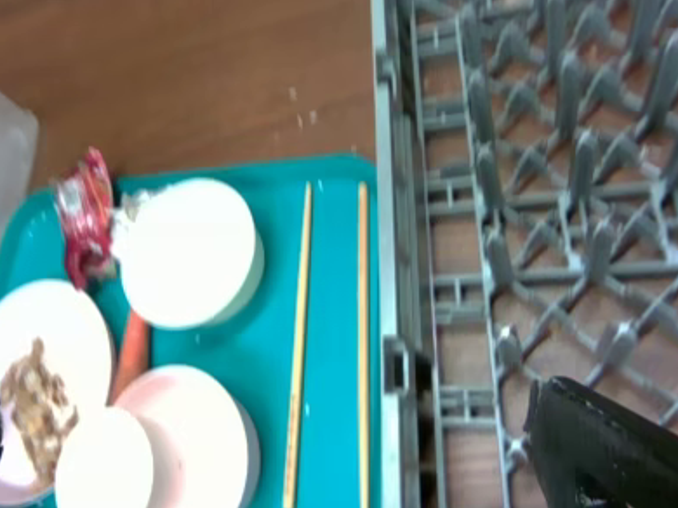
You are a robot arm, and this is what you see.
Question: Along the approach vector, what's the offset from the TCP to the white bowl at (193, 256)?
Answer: ~31 cm

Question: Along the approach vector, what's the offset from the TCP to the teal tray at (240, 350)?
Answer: ~28 cm

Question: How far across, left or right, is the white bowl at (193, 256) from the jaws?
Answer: left: 6 cm

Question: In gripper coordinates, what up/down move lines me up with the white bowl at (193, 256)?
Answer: down: 15 cm

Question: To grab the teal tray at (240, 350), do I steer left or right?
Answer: left

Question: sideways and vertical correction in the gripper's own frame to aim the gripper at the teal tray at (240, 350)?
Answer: left: 2 cm, then down: 22 cm

